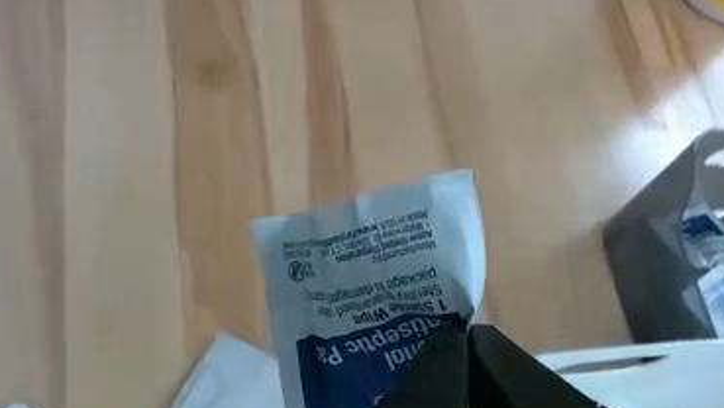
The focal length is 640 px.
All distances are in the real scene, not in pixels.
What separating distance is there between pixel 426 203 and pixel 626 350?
16.8 cm

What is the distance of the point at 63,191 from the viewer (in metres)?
0.283

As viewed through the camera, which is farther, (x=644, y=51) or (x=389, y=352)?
(x=644, y=51)

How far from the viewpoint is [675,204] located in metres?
0.309

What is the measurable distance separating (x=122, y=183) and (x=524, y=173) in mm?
210

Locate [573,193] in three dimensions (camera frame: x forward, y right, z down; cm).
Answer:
(36.6, 12.4, -0.6)

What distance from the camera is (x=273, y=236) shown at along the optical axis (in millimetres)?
124

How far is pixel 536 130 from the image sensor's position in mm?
380

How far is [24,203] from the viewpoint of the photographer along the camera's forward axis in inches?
10.90

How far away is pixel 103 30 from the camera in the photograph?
0.325 meters

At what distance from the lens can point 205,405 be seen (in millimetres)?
256

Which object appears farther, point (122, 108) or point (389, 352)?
point (122, 108)

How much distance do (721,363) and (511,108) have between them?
7.43 inches

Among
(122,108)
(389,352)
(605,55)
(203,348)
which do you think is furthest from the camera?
(605,55)

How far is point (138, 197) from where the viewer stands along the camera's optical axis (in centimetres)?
29.1

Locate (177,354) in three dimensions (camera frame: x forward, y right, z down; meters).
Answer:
(0.266, -0.075, 0.062)

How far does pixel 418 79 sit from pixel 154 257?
0.178 m

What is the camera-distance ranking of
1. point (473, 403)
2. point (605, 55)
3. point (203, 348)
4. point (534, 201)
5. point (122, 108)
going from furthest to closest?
point (605, 55) > point (534, 201) > point (122, 108) > point (203, 348) > point (473, 403)

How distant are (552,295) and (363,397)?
9.45 inches

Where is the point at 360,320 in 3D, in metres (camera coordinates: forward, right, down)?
(0.117, 0.000, 0.021)

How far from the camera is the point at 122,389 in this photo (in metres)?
0.254

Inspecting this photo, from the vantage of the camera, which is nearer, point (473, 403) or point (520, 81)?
point (473, 403)

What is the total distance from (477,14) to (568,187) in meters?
0.126
